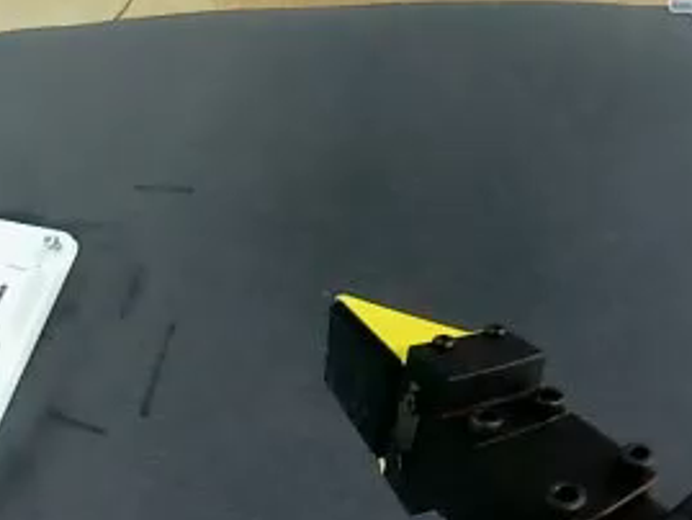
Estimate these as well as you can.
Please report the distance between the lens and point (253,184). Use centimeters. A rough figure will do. about 34 cm
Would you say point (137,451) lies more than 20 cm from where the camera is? yes
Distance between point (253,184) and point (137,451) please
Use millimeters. about 176 mm
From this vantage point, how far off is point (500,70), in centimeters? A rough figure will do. about 36 cm
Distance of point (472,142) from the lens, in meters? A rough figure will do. about 0.33 m
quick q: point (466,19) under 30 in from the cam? yes
